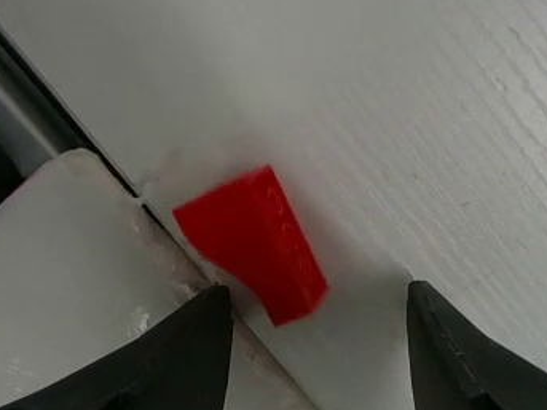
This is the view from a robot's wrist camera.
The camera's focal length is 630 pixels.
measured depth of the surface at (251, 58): 6 in
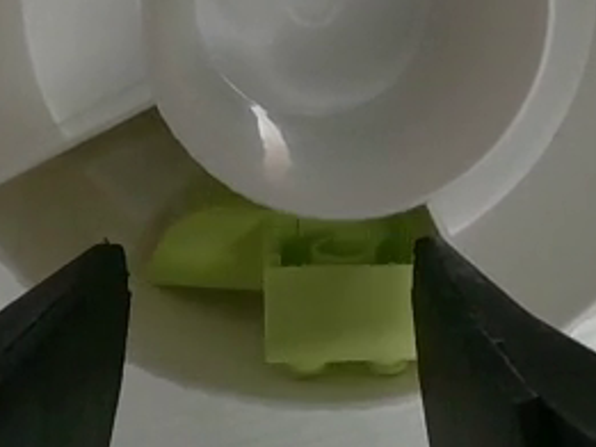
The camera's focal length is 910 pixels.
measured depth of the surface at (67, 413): 4 in
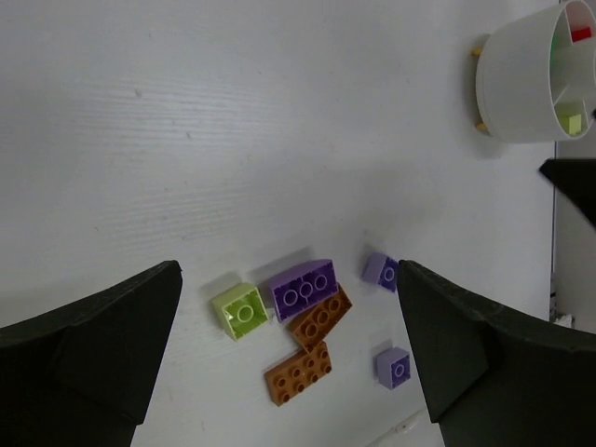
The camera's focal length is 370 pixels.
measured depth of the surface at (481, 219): 19 in
